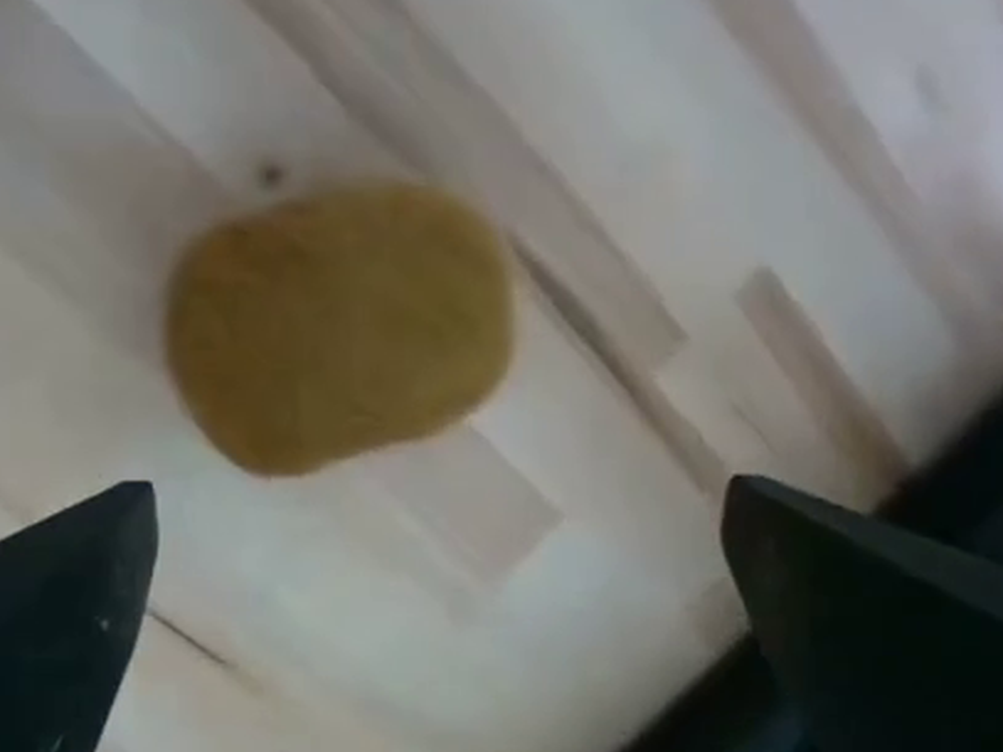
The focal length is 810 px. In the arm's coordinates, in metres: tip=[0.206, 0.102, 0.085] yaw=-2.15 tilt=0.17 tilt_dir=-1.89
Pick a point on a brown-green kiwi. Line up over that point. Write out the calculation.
Brown-green kiwi: at (336, 324)
Going straight down, the gripper lands at: (401, 408)
Offset right in the picture ≈ -0.011 m
Offset up in the picture ≈ 0.018 m
Picture right, in the arm's axes = (cos(yaw), sin(yaw)) = (cos(-2.15), sin(-2.15)) = (-0.547, -0.837)
Picture up, in the arm's axes = (-sin(yaw), cos(yaw)) = (0.837, -0.547)
Move = offset right × picture right + offset up × picture up = -0.011 × (-0.547, -0.837) + 0.018 × (0.837, -0.547) = (0.021, -0.001) m
New position = tip + move = (0.206, 0.102) + (0.021, -0.001) = (0.227, 0.101) m
Length of the move = √(0.021² + (-0.001)²) = 0.021 m
Lined up before moving (within 0.02 m)? 0.021 ≥ 0.02, so no
